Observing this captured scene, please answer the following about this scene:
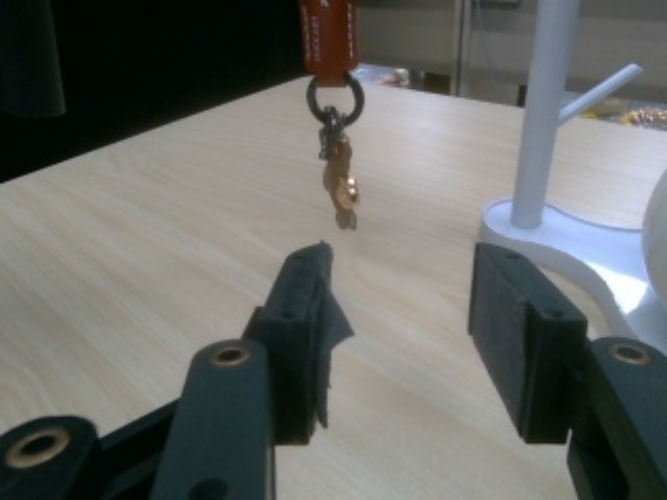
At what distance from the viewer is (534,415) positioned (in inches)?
2.96

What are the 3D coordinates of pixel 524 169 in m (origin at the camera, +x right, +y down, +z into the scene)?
(0.120, -0.050, 0.278)

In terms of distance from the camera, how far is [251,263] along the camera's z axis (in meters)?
0.318

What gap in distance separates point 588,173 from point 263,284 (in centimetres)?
28.8

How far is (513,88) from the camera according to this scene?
1766 mm

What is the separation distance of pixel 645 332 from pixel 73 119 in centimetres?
81.9

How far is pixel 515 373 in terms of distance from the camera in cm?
7.9

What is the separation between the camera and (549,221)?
0.975ft

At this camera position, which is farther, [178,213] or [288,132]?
[288,132]

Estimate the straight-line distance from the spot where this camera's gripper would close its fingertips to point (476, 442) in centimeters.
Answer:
12.1

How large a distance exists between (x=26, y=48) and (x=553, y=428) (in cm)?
22.5

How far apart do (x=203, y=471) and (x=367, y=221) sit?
30.4cm

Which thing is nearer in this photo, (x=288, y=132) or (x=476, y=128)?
(x=476, y=128)

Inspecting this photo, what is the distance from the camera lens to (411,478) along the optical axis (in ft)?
0.603

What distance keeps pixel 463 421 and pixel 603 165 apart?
29.9 centimetres

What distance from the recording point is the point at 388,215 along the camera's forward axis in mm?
351

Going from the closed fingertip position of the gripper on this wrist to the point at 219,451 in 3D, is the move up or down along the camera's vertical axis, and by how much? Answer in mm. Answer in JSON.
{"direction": "down", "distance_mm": 16}

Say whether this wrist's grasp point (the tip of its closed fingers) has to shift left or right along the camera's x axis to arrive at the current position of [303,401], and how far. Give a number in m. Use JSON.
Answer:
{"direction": "left", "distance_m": 0.020}

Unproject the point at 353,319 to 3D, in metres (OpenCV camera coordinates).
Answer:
(0.012, 0.040, 0.262)

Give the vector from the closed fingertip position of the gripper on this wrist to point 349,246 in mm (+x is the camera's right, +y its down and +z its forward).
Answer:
(-4, -9, 210)

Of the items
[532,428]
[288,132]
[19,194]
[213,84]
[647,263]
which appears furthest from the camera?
[213,84]

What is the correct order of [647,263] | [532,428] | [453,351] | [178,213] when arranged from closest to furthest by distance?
[532,428] → [647,263] → [453,351] → [178,213]

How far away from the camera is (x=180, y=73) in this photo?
2.810 feet

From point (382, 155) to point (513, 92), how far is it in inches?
62.44

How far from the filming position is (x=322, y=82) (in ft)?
0.671

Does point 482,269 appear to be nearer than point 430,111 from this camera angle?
Yes

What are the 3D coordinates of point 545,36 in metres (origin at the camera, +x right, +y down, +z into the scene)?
(0.111, -0.112, 0.230)
